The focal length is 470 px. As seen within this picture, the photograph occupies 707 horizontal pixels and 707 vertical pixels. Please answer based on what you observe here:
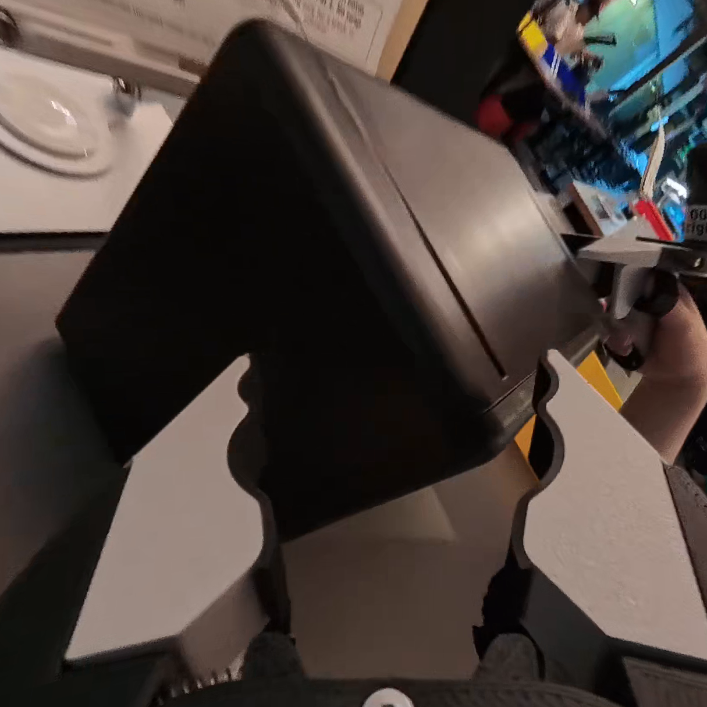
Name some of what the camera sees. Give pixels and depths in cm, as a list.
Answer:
- cabinet (279, 269): 17.4 cm

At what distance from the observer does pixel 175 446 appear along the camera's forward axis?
9.7cm

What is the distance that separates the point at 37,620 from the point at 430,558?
14.95 inches

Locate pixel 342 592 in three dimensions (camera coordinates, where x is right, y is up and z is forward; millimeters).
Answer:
(-6, -171, 325)

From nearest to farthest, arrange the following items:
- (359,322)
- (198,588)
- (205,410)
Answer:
(198,588) < (205,410) < (359,322)

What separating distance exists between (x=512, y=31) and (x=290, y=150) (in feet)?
4.018

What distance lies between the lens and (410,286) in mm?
149

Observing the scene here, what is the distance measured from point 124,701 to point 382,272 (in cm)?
12.3

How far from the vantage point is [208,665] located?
0.065 metres

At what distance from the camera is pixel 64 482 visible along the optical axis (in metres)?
0.253

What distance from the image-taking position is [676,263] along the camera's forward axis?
33.5cm

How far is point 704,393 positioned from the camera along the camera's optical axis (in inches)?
16.23

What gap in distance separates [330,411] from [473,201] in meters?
0.128

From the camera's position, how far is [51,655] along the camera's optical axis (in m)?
0.062

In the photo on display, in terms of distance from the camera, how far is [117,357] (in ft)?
0.808

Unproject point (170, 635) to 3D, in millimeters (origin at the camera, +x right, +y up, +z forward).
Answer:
(-24, -37, 62)

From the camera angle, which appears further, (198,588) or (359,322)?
(359,322)
